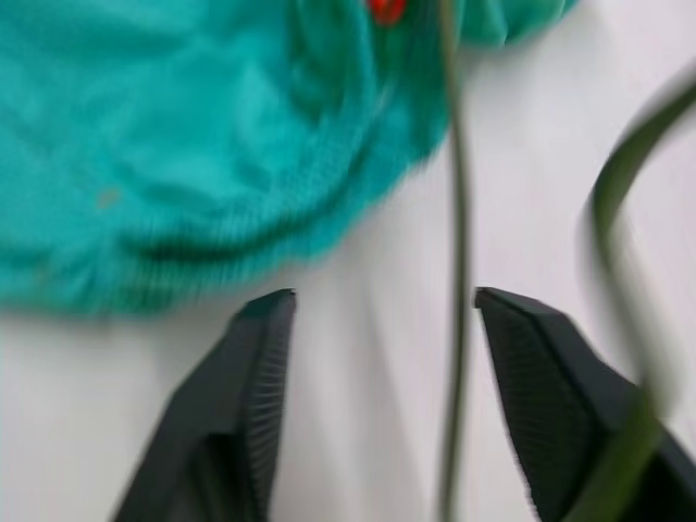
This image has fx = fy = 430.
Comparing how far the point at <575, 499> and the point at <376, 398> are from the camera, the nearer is the point at <575, 499>.
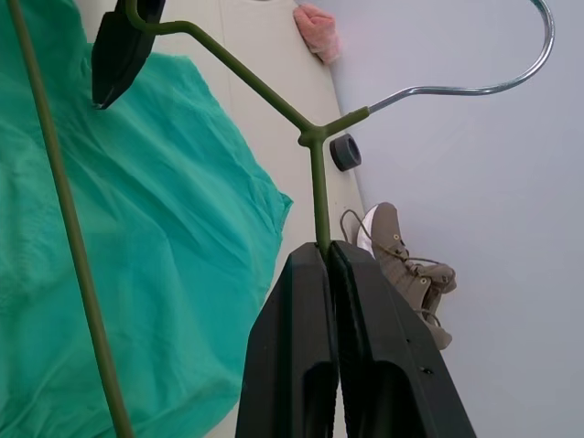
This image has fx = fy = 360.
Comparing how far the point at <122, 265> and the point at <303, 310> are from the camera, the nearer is the point at <303, 310>.
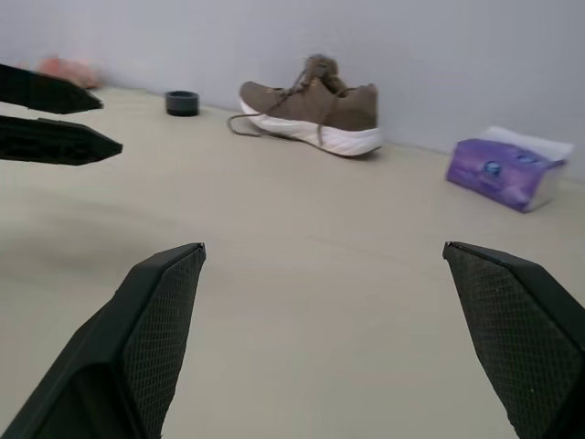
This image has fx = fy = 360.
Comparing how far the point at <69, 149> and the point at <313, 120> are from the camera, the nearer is the point at <69, 149>.
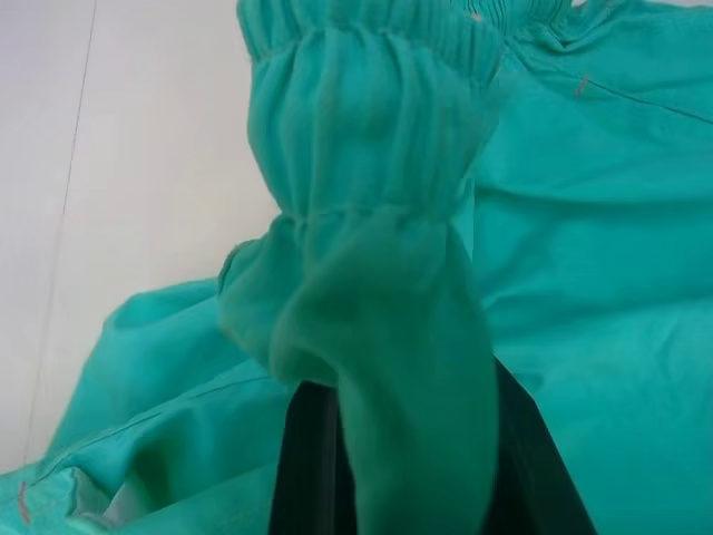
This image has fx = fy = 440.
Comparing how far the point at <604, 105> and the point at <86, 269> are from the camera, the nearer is the point at <604, 105>.
